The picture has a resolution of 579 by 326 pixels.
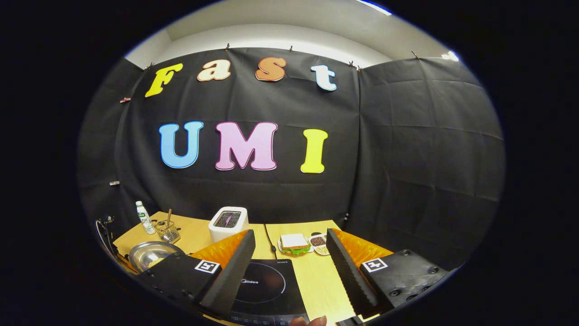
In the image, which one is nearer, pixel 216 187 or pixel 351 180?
pixel 216 187

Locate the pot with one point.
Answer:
[152, 253]

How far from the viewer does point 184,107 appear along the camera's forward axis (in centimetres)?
70.2

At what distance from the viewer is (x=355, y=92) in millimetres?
995

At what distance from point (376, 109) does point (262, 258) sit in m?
1.242

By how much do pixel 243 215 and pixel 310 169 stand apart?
0.550m

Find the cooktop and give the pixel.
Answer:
(267, 285)

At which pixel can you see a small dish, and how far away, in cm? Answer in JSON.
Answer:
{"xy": [319, 242], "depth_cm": 55.1}

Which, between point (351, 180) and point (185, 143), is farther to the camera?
point (351, 180)

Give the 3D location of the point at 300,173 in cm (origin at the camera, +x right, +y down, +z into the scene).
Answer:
(6.5, 5.1, 93.0)

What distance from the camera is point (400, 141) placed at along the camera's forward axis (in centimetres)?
73.6

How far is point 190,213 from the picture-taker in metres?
0.778

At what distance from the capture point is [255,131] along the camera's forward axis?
0.844 metres

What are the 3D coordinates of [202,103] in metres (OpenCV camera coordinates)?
(-0.563, -0.457, 0.738)

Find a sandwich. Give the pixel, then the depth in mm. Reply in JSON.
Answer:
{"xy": [294, 242], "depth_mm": 512}

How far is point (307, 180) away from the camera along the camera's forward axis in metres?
0.946

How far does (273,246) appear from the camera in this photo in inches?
20.26

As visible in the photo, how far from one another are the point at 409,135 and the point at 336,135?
0.524m

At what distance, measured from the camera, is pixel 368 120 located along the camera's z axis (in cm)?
95.5

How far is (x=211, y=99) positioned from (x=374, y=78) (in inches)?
49.65

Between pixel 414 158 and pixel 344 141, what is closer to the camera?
pixel 414 158
